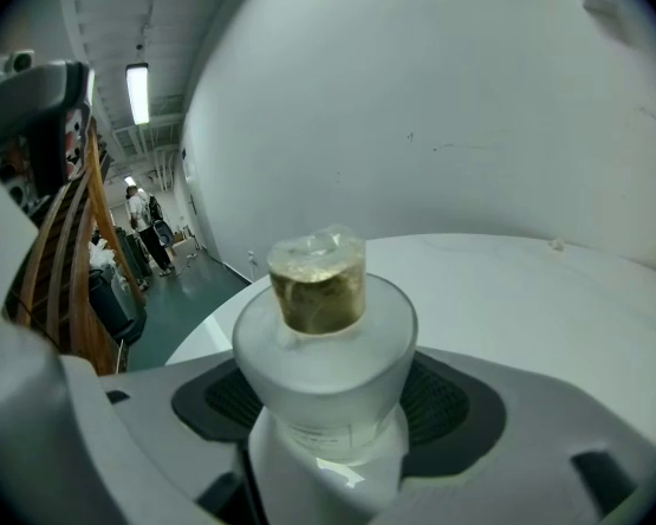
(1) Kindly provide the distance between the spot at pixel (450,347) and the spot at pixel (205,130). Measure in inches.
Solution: 89.9
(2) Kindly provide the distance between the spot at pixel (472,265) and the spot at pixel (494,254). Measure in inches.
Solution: 2.4
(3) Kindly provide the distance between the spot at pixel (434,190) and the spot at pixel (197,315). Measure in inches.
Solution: 82.4
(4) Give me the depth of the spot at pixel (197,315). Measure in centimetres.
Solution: 155.1
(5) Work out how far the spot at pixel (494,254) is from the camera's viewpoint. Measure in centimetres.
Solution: 23.0
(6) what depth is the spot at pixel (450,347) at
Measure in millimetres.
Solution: 131
